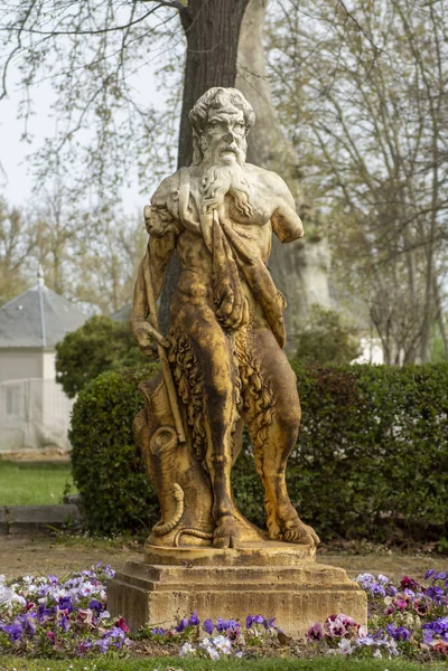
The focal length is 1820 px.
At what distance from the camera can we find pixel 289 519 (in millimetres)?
10282

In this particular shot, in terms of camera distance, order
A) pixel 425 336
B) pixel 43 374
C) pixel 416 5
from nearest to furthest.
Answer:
1. pixel 416 5
2. pixel 425 336
3. pixel 43 374

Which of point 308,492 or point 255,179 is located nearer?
point 255,179

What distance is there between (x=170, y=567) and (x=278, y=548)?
0.61 m

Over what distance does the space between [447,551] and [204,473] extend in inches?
300

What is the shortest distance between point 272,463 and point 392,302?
3979 cm

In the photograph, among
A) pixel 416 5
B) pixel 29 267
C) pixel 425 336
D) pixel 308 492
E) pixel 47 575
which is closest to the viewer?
pixel 47 575

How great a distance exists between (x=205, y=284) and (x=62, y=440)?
3611 cm

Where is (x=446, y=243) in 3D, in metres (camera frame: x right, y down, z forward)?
(5.14, -2.14, 42.08)

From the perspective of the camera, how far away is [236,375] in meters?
10.2

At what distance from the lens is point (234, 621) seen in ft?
29.3

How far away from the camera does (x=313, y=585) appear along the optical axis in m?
9.44

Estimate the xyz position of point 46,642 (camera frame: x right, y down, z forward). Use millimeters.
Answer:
(-883, 1529, 9049)

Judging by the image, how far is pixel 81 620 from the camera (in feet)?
31.3

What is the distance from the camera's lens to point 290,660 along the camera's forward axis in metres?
8.23

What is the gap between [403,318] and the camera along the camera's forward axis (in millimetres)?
46194

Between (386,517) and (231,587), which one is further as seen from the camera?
(386,517)

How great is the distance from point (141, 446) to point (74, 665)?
2.51 m

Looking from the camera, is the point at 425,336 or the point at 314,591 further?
the point at 425,336

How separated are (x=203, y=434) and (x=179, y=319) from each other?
689 millimetres

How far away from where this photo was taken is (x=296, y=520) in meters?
10.3

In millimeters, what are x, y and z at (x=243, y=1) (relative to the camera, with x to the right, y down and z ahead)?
(213, -3625, 19729)

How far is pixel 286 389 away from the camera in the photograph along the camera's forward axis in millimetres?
10315
